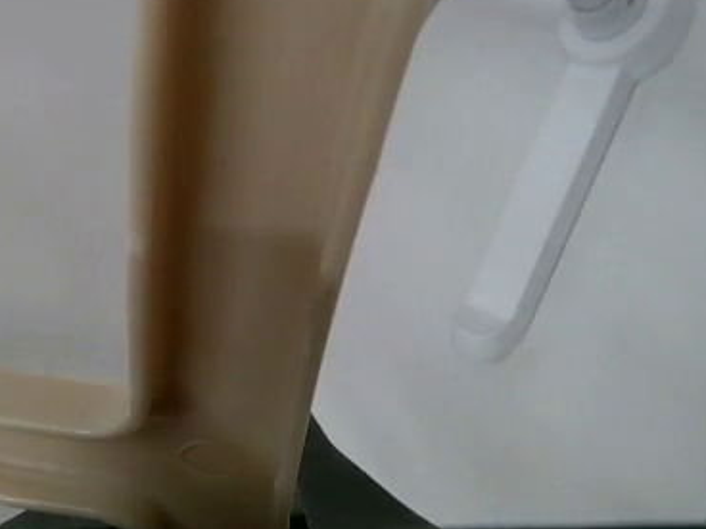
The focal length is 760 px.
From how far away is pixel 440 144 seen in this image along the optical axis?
1.616 ft

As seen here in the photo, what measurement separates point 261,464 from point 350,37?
4.7cm

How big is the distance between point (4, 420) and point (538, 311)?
359 mm

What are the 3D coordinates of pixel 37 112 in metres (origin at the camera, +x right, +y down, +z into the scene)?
(-0.197, -0.096, 0.459)

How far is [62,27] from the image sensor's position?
435 millimetres

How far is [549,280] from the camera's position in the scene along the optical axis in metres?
0.410

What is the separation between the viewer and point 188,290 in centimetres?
7.5

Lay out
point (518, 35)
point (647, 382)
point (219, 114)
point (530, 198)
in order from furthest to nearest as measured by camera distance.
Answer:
1. point (518, 35)
2. point (530, 198)
3. point (647, 382)
4. point (219, 114)

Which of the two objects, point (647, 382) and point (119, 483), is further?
point (647, 382)

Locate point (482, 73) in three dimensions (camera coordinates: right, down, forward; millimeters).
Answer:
(78, -117, 484)

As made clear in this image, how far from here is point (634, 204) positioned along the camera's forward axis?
390 mm

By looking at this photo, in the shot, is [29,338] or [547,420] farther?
[29,338]

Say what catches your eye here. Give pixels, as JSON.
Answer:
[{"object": "hanger", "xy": [259, 121]}]

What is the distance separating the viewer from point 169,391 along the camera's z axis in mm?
79

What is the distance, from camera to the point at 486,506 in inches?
15.78

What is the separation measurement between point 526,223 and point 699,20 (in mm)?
125

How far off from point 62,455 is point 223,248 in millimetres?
31

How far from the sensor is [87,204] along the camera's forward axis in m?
0.515
